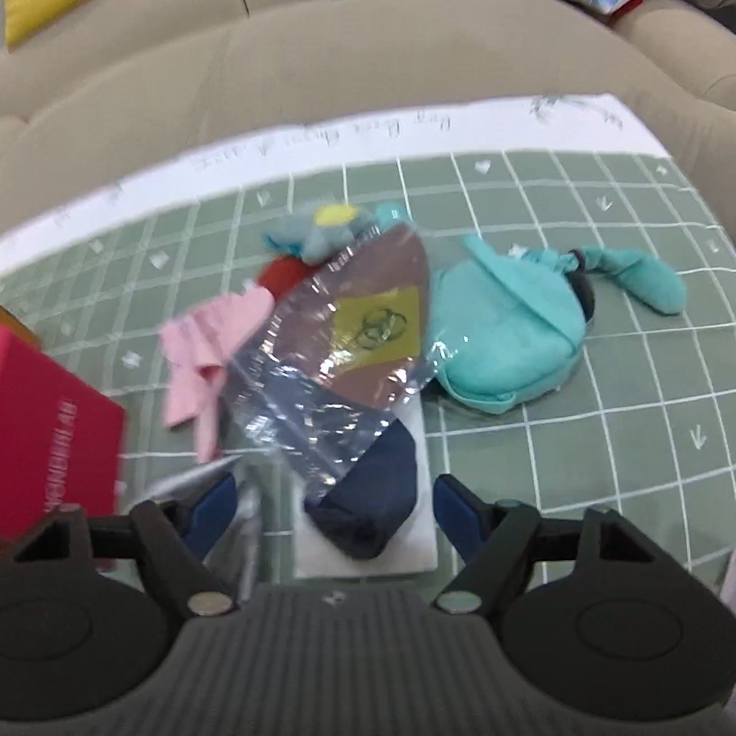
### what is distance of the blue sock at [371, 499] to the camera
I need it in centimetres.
18.8 centimeters

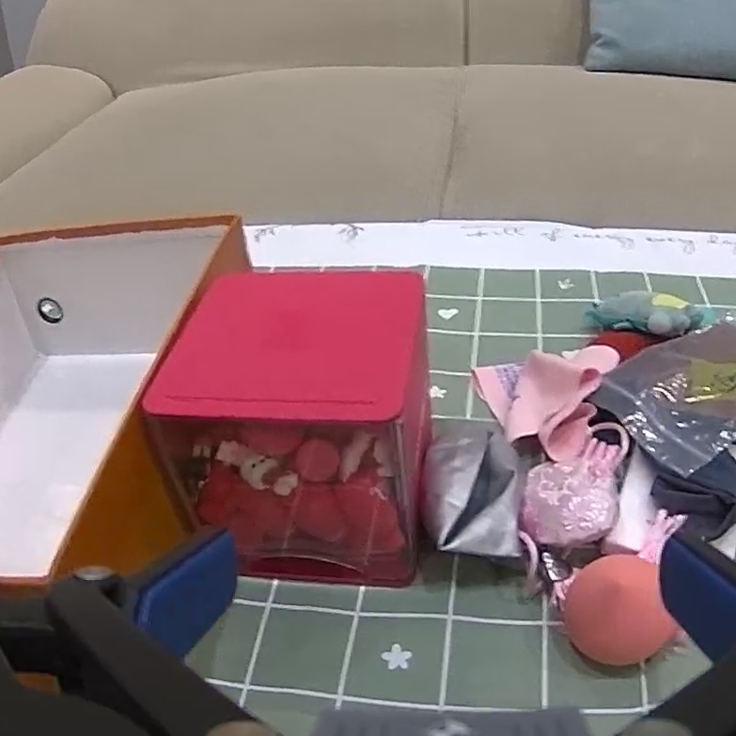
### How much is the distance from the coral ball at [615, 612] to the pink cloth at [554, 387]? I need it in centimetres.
16.9 centimeters

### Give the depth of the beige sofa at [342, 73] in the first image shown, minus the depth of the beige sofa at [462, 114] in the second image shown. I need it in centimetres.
-49.4 centimeters

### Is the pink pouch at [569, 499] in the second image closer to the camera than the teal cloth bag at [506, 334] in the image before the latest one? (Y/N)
N

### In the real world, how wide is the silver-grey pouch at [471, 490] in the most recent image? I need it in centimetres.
4.9 centimeters

